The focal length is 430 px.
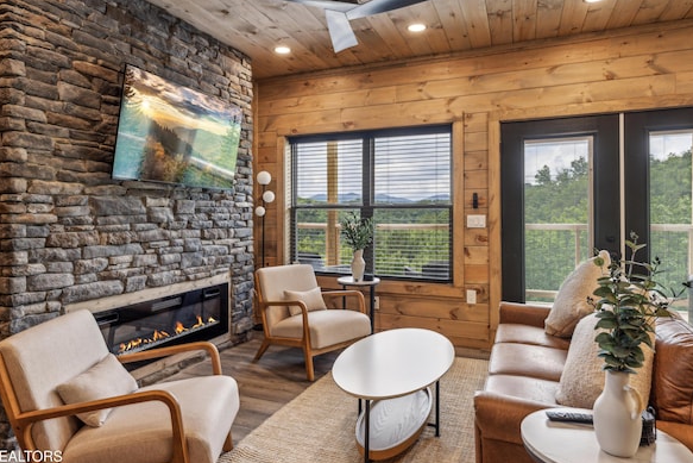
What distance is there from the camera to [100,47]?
2.90m

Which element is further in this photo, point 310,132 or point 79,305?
point 310,132

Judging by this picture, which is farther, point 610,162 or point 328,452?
point 610,162

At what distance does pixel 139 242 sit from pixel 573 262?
3702 millimetres

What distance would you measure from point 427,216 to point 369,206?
0.64 m

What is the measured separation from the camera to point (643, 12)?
11.3 ft

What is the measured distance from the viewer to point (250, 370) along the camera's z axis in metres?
3.65

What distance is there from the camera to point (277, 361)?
153 inches

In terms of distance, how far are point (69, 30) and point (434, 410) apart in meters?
3.35

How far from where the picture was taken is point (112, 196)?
2992 millimetres

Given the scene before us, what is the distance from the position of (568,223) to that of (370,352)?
2.43 m

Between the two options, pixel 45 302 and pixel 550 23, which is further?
pixel 550 23

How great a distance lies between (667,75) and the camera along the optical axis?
3.62 meters

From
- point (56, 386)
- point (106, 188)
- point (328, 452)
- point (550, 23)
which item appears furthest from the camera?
point (550, 23)

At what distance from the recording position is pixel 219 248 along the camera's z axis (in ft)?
13.5

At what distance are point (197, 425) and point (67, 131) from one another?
2.02 meters

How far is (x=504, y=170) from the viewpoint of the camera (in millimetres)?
4135

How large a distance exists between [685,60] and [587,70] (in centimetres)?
69

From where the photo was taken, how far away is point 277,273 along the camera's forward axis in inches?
158

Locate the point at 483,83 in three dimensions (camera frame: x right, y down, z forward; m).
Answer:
(1.31, -1.42, 4.18)

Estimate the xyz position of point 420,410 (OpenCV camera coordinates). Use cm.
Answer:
(45, 109, 269)

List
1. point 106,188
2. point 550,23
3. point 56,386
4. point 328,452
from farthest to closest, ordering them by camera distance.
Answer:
point 550,23, point 106,188, point 328,452, point 56,386

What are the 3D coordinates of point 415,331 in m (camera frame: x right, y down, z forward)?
(0.50, 0.73, 3.19)
